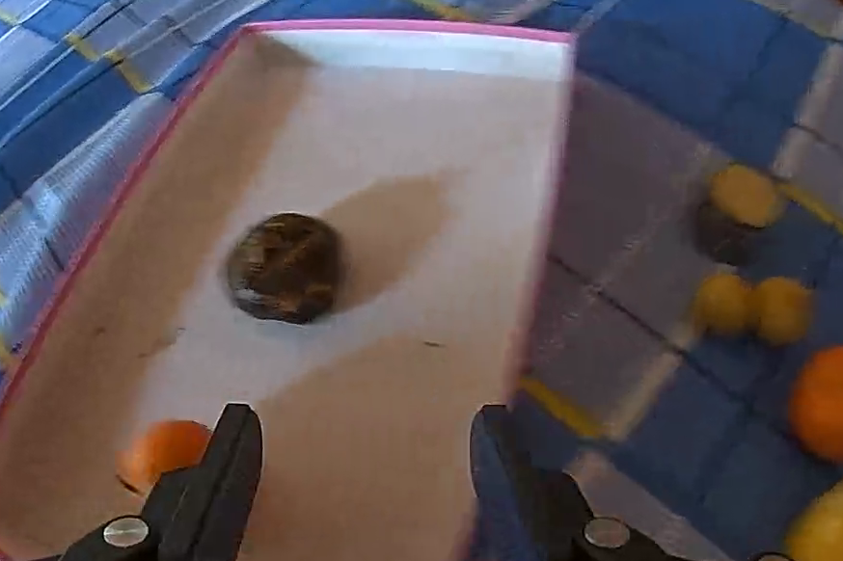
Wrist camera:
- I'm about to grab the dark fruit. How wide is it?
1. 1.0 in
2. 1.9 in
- 2. 1.9 in
